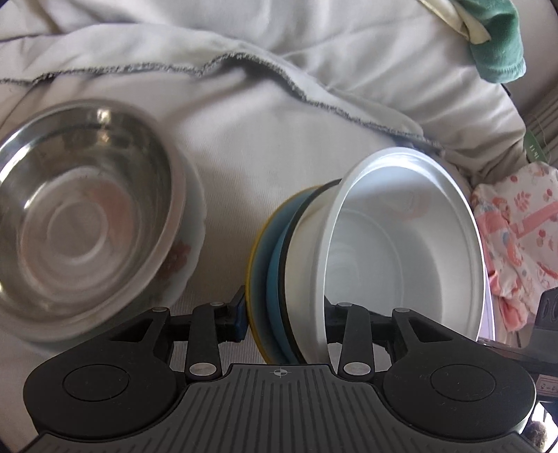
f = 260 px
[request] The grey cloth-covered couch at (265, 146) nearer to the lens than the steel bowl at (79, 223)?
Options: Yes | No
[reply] No
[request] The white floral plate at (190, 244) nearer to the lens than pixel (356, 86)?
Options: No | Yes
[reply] Yes
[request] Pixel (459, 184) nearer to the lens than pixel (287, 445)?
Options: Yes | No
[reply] No
